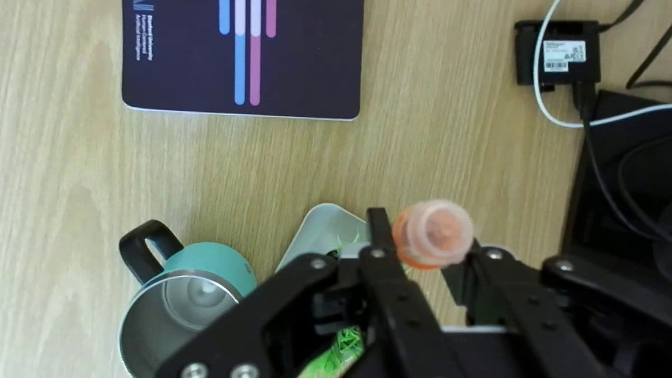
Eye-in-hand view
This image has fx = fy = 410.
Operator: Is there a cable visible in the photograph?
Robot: Yes, there is.
Operator: Please report the distance between the lens and point (558, 151). (in inches) Return JSON.
Robot: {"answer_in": 17.0}
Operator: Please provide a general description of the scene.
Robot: A black robotic gripper extends over a light wood-grain surface, with a small orange item that has a translucent, whitish end at its jaws. A teal mug with a black handle lies nearby, along with a pale tray-like object and some bright green material partly hidden by the gripper. A dark printed item with coloured stripes is at the top, and black electronic equipment with cables is on the right.
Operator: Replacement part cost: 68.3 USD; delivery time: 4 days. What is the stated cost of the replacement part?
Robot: The stated cost of the replacement part is 68.3 USD.
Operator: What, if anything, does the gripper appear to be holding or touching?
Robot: A small orange object with a translucent, whitish end.
Operator: Find the depth of the mug @ (178, 314). (in inches) Return JSON.
Robot: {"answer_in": 14.9}
